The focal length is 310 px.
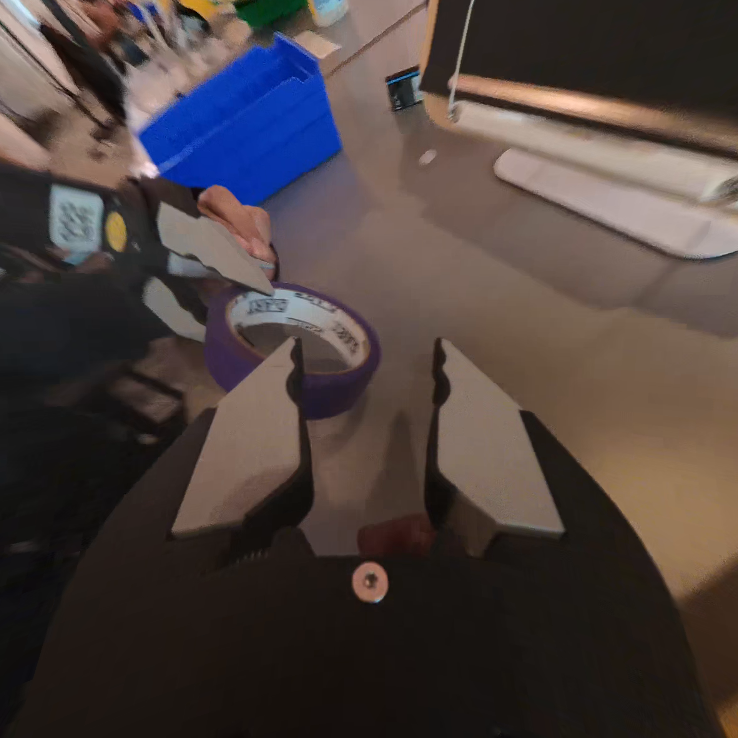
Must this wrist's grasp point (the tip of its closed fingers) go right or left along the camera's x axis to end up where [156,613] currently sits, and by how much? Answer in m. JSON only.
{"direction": "left", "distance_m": 0.033}

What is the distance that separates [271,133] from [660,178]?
0.426 meters

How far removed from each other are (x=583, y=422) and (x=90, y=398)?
688 millimetres

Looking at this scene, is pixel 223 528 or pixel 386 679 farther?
pixel 223 528

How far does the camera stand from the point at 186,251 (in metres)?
0.188

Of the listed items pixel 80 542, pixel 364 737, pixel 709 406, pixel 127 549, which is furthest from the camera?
pixel 80 542

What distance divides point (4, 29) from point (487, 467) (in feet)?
21.749

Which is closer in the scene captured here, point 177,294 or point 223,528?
point 223,528

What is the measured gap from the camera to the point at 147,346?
423mm

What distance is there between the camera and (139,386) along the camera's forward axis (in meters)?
0.698

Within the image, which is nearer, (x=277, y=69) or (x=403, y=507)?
(x=403, y=507)

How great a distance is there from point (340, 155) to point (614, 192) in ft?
1.167

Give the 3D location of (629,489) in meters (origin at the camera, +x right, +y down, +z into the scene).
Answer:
(0.157, 0.072, 0.186)

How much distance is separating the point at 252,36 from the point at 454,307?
1158 millimetres

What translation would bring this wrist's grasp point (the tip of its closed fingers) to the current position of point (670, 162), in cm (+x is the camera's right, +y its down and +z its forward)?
(15.9, -9.4, 1.0)

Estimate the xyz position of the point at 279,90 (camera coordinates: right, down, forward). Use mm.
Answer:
(-108, -338, 375)

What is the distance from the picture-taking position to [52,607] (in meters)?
0.277

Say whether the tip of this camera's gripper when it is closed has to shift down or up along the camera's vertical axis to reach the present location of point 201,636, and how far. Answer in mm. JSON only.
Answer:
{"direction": "down", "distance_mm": 52}

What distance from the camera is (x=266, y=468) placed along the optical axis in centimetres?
7.3

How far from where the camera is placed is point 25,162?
393.5 cm

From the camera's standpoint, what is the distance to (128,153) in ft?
10.955

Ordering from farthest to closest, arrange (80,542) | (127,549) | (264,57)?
(264,57)
(80,542)
(127,549)

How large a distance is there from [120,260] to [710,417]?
1.316 feet

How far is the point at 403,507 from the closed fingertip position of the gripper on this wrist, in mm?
136

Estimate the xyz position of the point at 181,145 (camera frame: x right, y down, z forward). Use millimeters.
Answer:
(-324, -385, 534)

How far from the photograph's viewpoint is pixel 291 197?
45.2 cm

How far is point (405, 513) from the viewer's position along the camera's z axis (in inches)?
8.67
